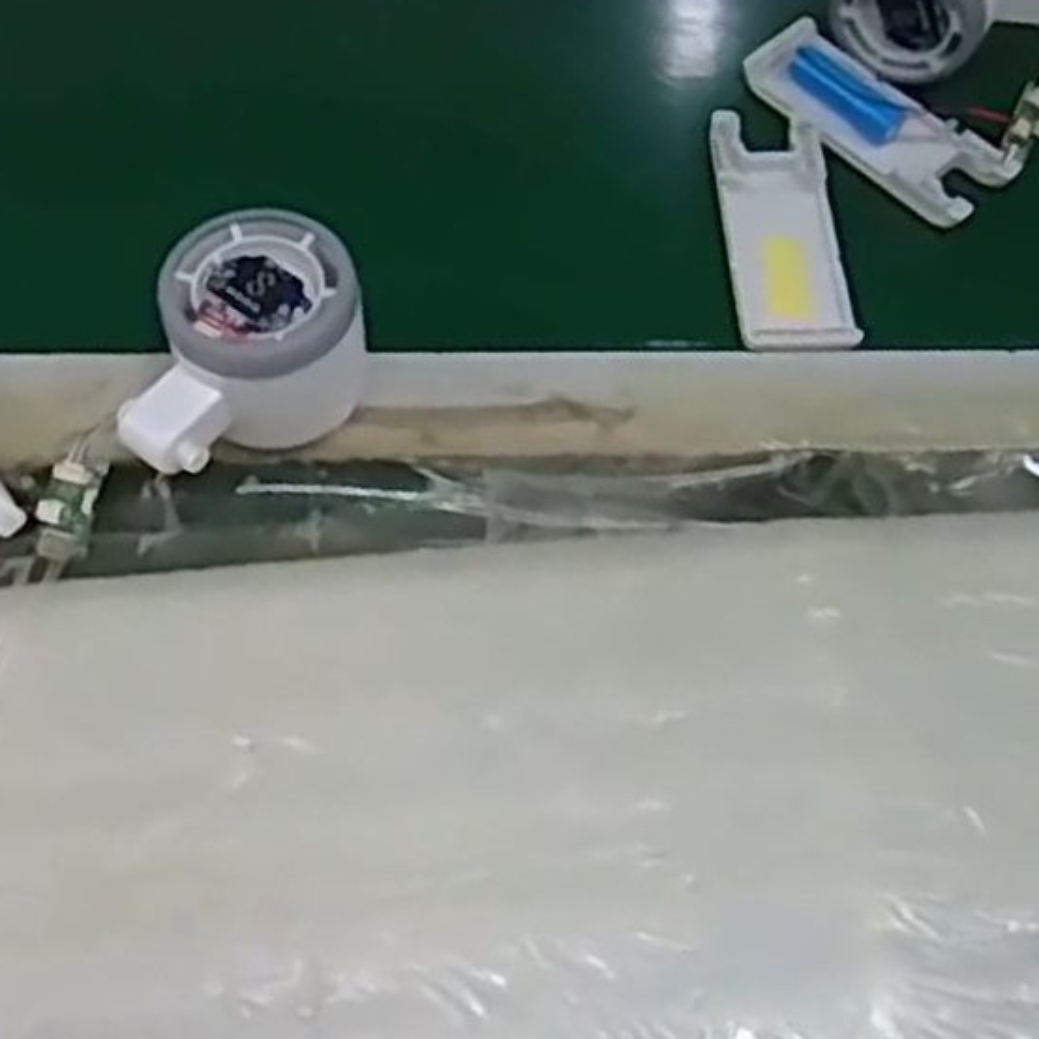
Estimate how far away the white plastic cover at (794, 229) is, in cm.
48.5
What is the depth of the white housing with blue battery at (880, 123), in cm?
51.2
